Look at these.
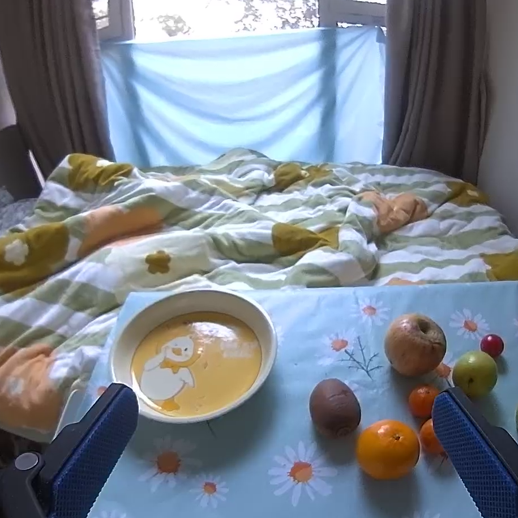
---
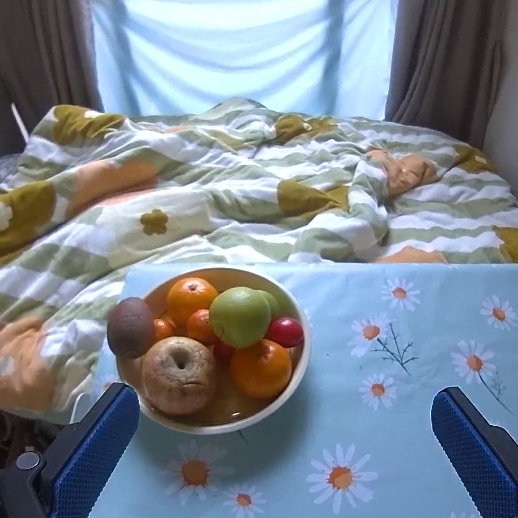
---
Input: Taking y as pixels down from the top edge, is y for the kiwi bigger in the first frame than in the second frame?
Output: Yes
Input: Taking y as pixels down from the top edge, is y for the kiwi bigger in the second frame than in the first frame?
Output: No
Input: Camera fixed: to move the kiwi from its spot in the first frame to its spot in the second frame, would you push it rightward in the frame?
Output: No
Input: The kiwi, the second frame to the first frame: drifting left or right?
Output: Right
